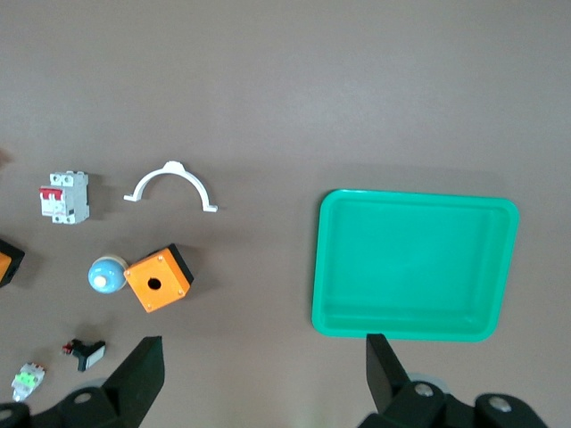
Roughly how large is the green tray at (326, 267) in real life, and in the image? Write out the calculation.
Real span ≈ 32.6 cm
Edge pixels: (316, 261), (507, 272)
Span in pixels = √((507 - 316)² + (272 - 261)²) = 191 px
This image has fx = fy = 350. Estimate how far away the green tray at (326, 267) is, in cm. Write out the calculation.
Depth = focal length × real span / span in pixels = 350 × 32.6 / 191 = 59.7 cm
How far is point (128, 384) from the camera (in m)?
0.12
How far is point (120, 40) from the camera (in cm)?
52.1
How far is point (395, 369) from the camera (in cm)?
11.8
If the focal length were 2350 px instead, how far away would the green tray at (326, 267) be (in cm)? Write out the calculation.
Depth = focal length × real span / span in pixels = 2350 × 32.6 / 191 = 401.1 cm
